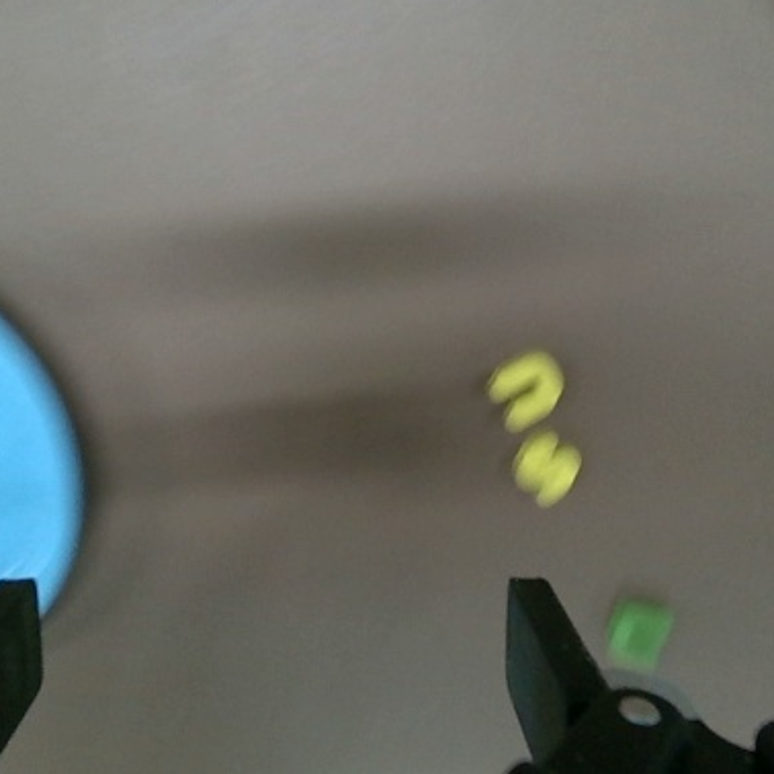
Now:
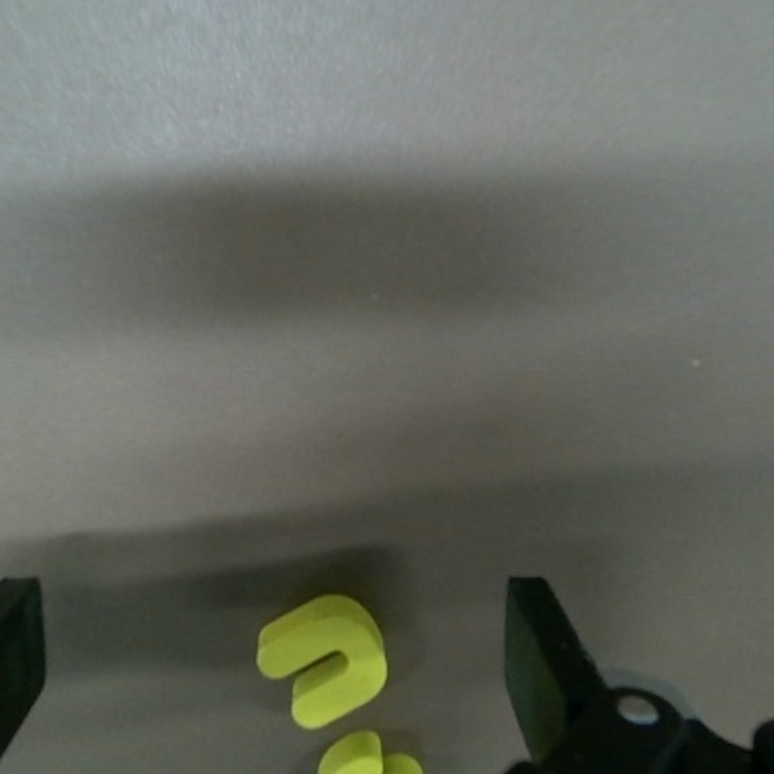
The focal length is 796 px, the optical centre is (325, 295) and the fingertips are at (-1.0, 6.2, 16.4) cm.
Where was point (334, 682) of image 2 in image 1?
[533, 399]
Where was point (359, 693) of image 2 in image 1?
[545, 408]
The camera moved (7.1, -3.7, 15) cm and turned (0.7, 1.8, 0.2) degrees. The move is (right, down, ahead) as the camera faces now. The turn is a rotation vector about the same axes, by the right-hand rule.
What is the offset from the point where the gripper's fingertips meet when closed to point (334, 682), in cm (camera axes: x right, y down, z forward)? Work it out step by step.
Match in image 1: (533, 399)
Lens distortion: small
Corrected for the turn = (533, 399) rotated by (-0.7, -1.8, -0.2) degrees = (507, 407)
Shift in y = 407 - 682 = -275 px
Pixels from centre = 407 - 295 = 112 px
Depth = (focal length * move down - pixels from centre * move ahead) / shift = (796 * (-3.7) - 112 * 15) / (-275) = (-2945.2 - 1680) / (-275) = -4625.2 / (-275) = 16.8 cm
Right of the camera = (x - centre x) * depth / focal length = (334 - 325) * 16.8 / 796 = 0.2 cm
Down from the camera = (y - centre y) * depth / focal length = (682 - 295) * 16.8 / 796 = 8.2 cm
Offset = (right, down, depth) - fingertips = (0.2, 8.2, 16.8) - (-1.0, 6.2, 16.4) = (1.2, 2.0, 0.4) cm
Between the fingers? no
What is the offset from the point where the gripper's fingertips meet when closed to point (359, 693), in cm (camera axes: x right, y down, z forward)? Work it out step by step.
Match in image 1: (545, 408)
Lens distortion: small
Corrected for the turn = (545, 408) rotated by (-0.7, -1.8, -0.2) degrees = (519, 416)
Shift in y = 416 - 693 = -277 px
Pixels from centre = 416 - 295 = 121 px
Depth = (focal length * move down - pixels from centre * move ahead) / shift = (796 * (-3.7) - 121 * 15) / (-277) = (-2945.2 - 1815) / (-277) = -4760.2 / (-277) = 17.2 cm
Right of the camera = (x - centre x) * depth / focal length = (359 - 325) * 17.2 / 796 = 0.7 cm
Down from the camera = (y - centre y) * depth / focal length = (693 - 295) * 17.2 / 796 = 8.6 cm
Offset = (right, down, depth) - fingertips = (0.7, 8.6, 17.2) - (-1.0, 6.2, 16.4) = (1.7, 2.4, 0.8) cm
Between the fingers? no
